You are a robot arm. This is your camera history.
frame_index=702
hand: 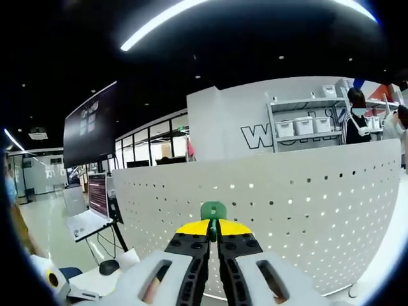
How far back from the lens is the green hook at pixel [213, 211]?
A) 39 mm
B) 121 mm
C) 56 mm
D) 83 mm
B) 121 mm
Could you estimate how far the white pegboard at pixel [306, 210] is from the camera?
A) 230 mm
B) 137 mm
B) 137 mm
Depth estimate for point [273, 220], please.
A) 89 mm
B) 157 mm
B) 157 mm
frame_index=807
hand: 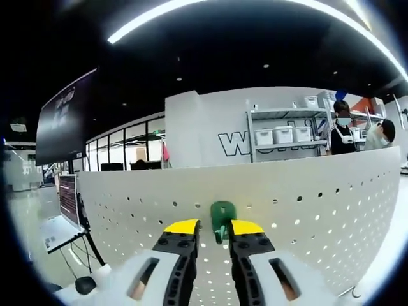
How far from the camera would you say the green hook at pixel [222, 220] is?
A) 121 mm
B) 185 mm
A) 121 mm
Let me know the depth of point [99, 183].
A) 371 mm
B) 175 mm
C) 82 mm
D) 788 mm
B) 175 mm
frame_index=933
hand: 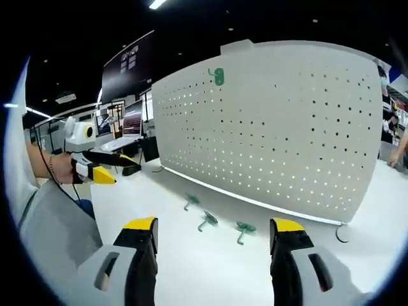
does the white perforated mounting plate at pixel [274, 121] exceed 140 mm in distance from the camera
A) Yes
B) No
A) Yes
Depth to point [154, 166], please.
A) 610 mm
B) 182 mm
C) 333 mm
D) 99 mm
A) 610 mm
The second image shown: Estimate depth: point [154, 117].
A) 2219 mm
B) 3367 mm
B) 3367 mm
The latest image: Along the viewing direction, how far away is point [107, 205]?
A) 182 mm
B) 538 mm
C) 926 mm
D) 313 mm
D) 313 mm
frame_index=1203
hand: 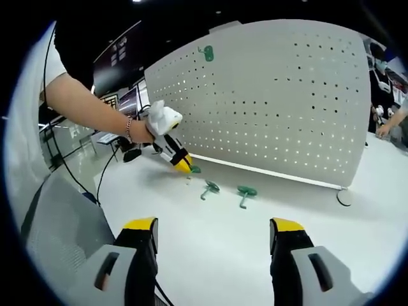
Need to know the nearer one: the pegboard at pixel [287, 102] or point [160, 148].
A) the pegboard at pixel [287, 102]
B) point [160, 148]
A) the pegboard at pixel [287, 102]
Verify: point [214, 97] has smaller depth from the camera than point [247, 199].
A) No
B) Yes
A) No
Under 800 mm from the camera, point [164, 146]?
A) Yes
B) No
A) Yes
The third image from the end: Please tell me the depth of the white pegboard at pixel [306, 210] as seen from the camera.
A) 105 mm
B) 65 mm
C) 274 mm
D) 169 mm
A) 105 mm
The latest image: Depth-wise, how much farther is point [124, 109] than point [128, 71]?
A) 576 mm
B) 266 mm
B) 266 mm
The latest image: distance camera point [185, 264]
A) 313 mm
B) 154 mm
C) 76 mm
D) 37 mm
B) 154 mm
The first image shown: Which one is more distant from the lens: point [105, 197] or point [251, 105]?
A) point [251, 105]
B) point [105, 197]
A) point [251, 105]
